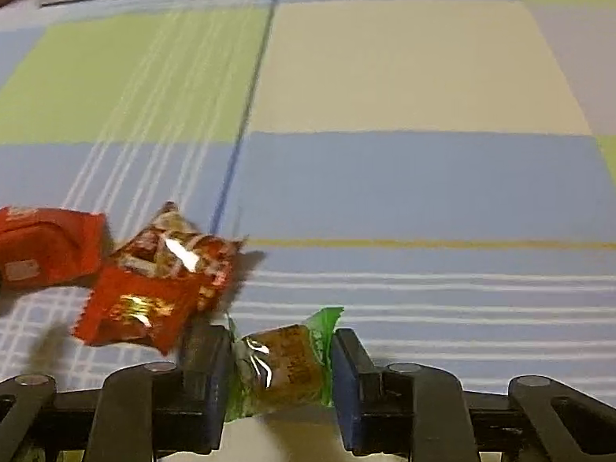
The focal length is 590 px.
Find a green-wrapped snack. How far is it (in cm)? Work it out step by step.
Pixel: (283, 365)
Edge pixels: (280, 328), (290, 406)
Apparent span = √((290 − 280)² + (406 − 328)²) = 79 px
Physical span ≈ 1.9 cm
Distance from the camera = focal length × physical span ÷ apparent span = 590 × 1.9 ÷ 79 = 14.2 cm
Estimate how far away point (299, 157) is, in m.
0.275
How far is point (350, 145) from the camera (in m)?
0.276
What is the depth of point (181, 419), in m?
0.089
